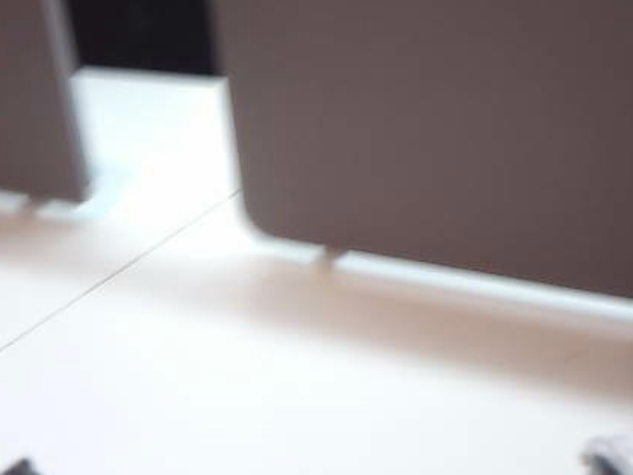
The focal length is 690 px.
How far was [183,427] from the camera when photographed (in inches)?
20.64

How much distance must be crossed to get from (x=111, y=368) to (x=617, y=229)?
0.441 metres

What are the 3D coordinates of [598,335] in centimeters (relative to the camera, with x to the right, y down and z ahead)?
(25.0, 8.7, 59.9)

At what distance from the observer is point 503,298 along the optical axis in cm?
66.4

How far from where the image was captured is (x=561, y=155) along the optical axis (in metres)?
0.567

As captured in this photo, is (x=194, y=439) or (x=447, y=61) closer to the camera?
(x=194, y=439)

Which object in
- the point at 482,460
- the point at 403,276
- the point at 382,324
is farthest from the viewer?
the point at 403,276

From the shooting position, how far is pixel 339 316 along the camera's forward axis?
2.122 ft

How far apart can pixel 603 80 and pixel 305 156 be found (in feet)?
0.940

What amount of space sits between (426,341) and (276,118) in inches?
10.15

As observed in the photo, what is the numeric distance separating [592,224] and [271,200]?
31.8cm

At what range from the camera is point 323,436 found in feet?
1.656

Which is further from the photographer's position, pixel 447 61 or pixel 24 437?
pixel 447 61

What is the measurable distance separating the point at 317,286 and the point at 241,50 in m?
0.243

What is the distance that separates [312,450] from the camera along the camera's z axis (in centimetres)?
49.4

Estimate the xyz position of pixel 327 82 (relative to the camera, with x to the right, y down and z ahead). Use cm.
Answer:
(1.0, -14.4, 63.3)

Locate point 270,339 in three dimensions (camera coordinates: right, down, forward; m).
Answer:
(-0.040, 0.090, 0.619)

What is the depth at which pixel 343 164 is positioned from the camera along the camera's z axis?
26.12 inches

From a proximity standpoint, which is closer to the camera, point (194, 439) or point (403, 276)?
point (194, 439)

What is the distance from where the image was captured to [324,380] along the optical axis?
0.563 metres

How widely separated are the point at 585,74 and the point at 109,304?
0.481 m

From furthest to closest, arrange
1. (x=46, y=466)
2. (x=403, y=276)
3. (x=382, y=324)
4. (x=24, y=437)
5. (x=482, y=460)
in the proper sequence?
(x=403, y=276) > (x=382, y=324) > (x=24, y=437) > (x=482, y=460) > (x=46, y=466)

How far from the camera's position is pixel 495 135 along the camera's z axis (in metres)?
0.585
